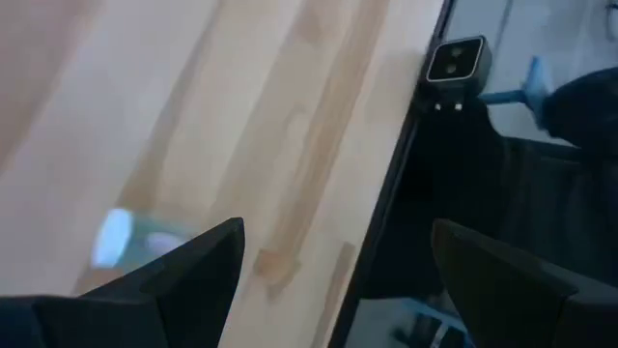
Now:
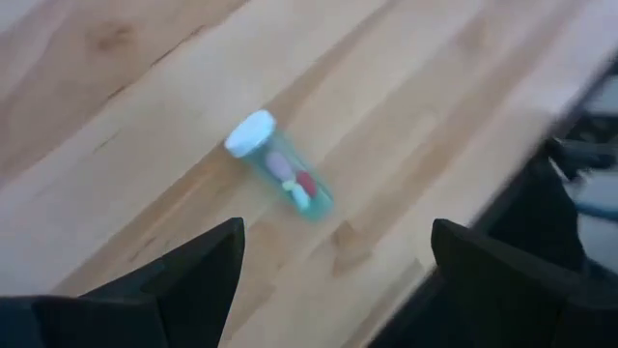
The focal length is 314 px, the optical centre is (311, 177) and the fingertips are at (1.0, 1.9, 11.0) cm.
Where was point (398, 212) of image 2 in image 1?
[308, 215]
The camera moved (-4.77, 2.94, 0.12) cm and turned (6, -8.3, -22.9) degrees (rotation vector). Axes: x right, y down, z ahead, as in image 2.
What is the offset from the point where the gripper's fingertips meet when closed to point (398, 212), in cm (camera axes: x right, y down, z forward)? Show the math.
Same point in image 1: (308, 215)
Lens distortion: small
Without the rotation = (308, 215) rotated by (-6, 8.3, 22.9) degrees = (331, 253)
Shift in x = 331 - 398 = -67 px
Pixels from centre = 331 - 311 = 20 px
Depth = (focal length · move right - pixels from centre · move ahead) / shift = (314 · (-4.77) - 20 · 0.12) / (-67) = (-1497.78 - 2.4) / (-67) = -1500.18 / (-67) = 22.4 cm
Right of the camera = (x - centre x) · depth / focal length = (398 - 311) · 22.4 / 314 = 6.2 cm
Down from the camera = (y - centre y) · depth / focal length = (212 - 177) · 22.4 / 314 = 2.5 cm
Offset = (right, down, depth) - fingertips = (6.2, 2.5, 22.4) - (1.0, 1.9, 11.0) = (5.2, 0.6, 11.4) cm
Between the fingers? no
